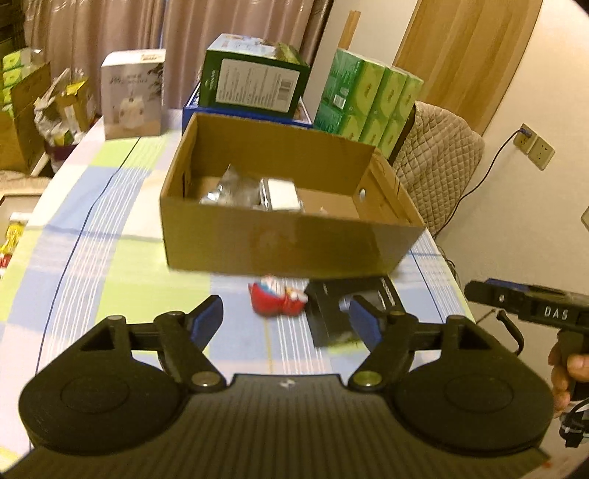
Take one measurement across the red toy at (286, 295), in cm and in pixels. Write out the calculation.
True size ≈ 6.8 cm
Edge pixels: (250, 297), (306, 295)
Size in the image = √((306 - 250)² + (297 - 295)²) = 56 px
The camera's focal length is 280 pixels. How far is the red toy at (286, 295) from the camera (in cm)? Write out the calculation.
Distance = focal length · true size / size in the image = 280 · 6.8 / 56 = 34.0 cm
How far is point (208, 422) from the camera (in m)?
0.04
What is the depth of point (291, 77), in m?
0.47
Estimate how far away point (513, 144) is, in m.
0.69
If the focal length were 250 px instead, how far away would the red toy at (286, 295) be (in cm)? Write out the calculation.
Distance = focal length · true size / size in the image = 250 · 6.8 / 56 = 30.4 cm
